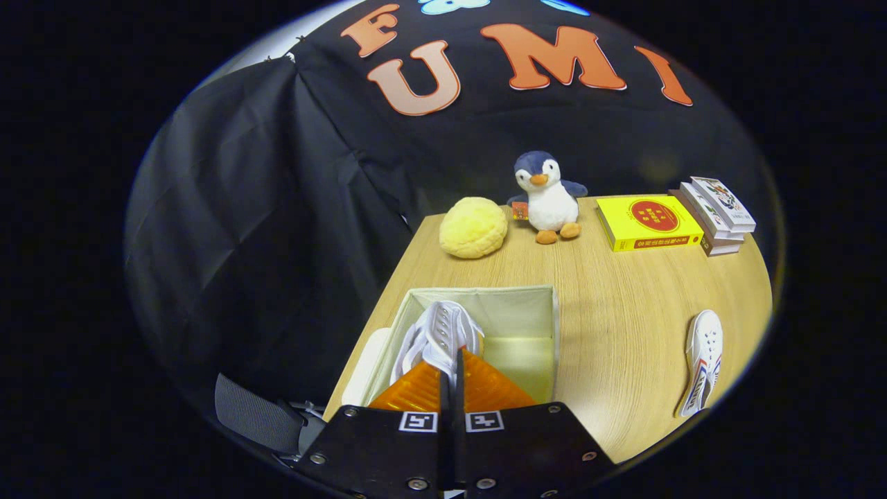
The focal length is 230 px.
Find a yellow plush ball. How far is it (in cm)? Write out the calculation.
Position in the image: (472, 227)
Edges: (439, 228), (508, 228)
Size in the image = 508 - 439 = 69 px
True size ≈ 15.1 cm
Distance = focal length · true size / size in the image = 230 · 15.1 / 69 = 50.3 cm
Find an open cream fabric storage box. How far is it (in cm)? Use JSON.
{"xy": [527, 311], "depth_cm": 26.5}
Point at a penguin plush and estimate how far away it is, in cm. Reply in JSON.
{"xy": [549, 198], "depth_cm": 43.9}
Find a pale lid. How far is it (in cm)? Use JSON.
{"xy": [364, 366], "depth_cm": 36.5}
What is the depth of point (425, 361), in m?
0.12
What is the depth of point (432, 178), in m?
0.85
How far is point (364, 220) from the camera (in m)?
0.91
